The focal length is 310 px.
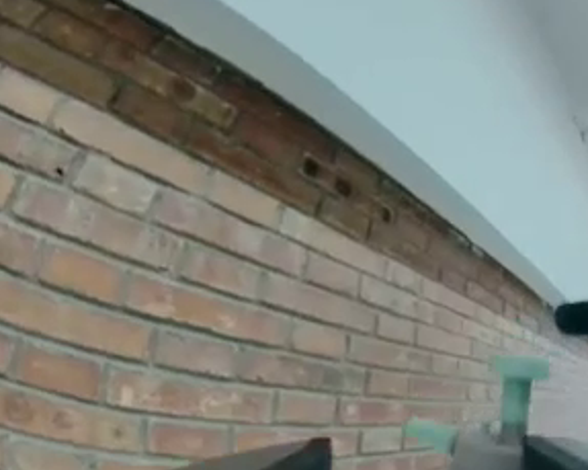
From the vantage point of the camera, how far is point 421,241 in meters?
0.688

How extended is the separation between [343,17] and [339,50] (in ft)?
0.254

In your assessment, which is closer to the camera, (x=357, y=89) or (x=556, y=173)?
(x=357, y=89)

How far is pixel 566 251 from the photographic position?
89.9 centimetres

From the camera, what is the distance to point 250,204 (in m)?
0.526

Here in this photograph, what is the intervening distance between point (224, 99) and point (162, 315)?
13.35 inches

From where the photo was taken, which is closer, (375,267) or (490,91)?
(375,267)

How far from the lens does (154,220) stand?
1.502 ft

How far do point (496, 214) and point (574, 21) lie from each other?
1.766 meters

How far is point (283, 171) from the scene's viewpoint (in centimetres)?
56.3

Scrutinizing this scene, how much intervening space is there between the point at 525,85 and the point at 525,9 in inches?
29.54

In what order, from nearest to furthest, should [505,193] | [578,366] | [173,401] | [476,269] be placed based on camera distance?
[173,401] → [505,193] → [476,269] → [578,366]

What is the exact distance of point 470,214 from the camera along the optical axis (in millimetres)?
625

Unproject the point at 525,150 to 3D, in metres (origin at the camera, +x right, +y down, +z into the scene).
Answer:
(0.704, -0.309, 0.807)

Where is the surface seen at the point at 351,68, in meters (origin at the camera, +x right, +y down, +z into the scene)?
(0.073, -0.264, 0.479)

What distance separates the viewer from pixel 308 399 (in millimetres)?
490

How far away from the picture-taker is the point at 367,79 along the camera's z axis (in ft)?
1.614

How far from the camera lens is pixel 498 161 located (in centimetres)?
68.4

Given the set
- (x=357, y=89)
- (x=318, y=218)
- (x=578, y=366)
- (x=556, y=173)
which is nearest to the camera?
(x=357, y=89)

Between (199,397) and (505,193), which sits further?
(505,193)

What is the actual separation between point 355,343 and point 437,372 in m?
0.261

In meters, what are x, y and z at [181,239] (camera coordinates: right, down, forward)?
(-0.159, 0.003, 0.469)

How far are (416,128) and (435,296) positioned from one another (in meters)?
0.393
